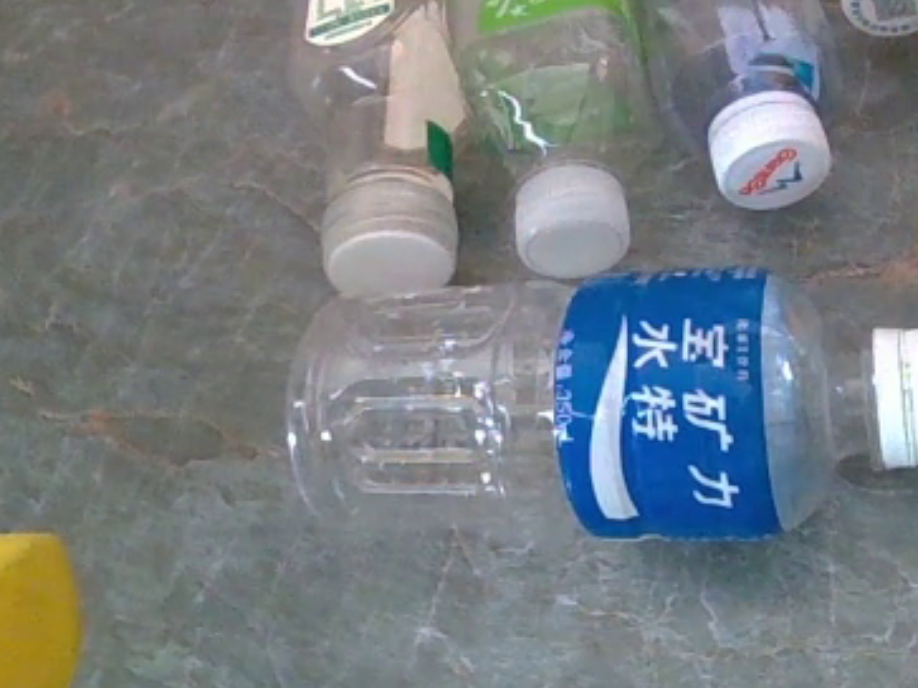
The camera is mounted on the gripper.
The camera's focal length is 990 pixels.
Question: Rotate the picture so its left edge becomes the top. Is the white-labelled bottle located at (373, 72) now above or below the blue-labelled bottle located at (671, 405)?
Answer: above

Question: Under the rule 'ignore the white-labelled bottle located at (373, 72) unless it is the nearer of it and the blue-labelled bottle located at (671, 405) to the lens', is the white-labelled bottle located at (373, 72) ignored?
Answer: yes

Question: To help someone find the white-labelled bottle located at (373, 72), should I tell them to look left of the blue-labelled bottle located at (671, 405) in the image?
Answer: yes

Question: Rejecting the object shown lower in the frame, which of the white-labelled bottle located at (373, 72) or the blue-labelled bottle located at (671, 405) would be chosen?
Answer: the white-labelled bottle

